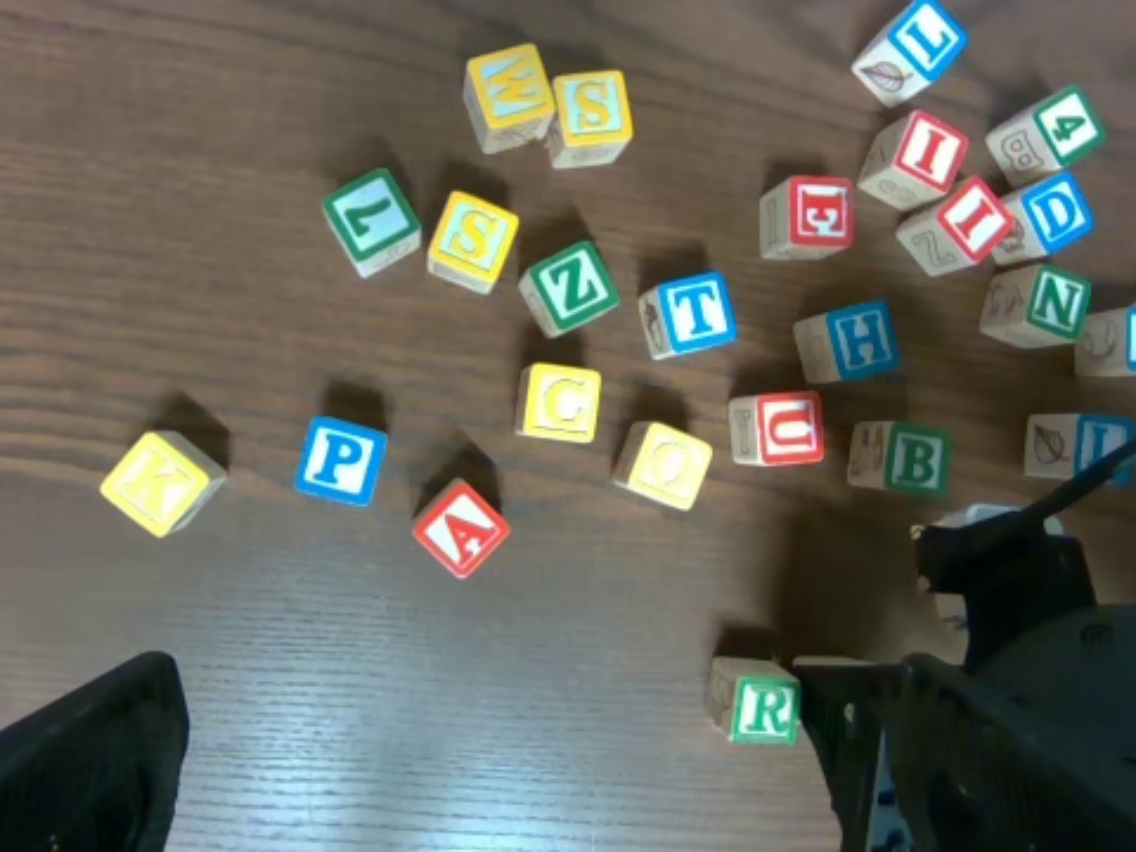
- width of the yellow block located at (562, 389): 32mm
